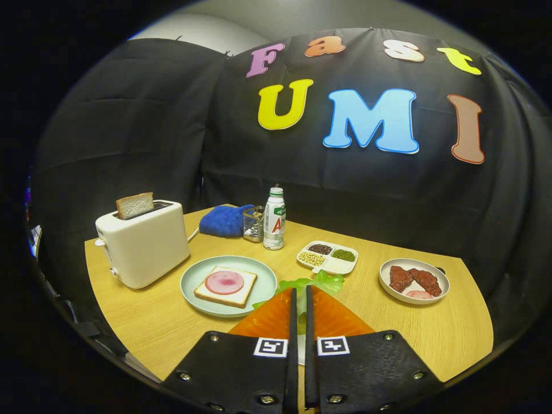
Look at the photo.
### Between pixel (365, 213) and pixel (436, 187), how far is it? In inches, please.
11.4 in.

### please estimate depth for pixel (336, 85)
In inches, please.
23.7 in.

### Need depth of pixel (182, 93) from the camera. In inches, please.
34.6 in.

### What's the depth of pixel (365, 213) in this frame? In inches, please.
24.8 in.

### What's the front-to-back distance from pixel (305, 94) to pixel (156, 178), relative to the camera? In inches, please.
10.5 in.

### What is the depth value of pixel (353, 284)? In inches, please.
15.3 in.

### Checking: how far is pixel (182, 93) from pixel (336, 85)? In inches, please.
36.9 in.

